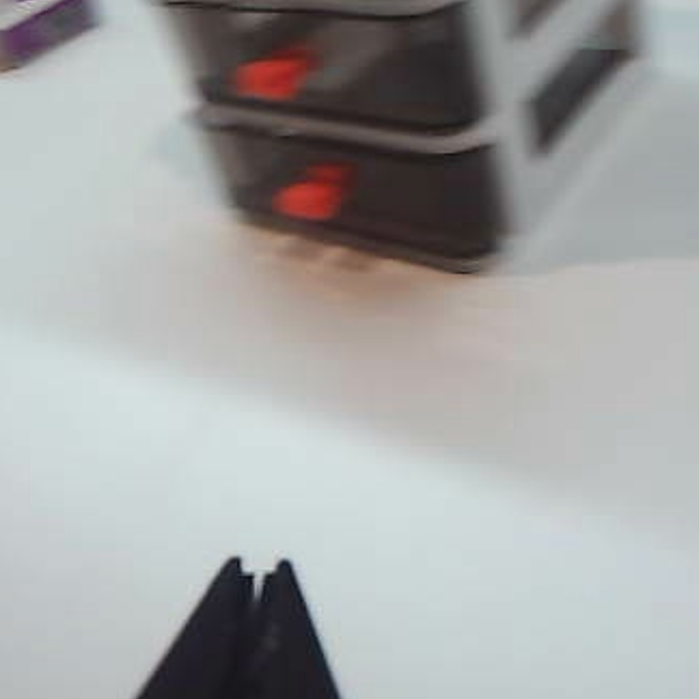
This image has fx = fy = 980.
Input: Would you say the drawer at x=400, y=72 is left or right of the gripper? Answer in a sentence.
Output: I'd say right.
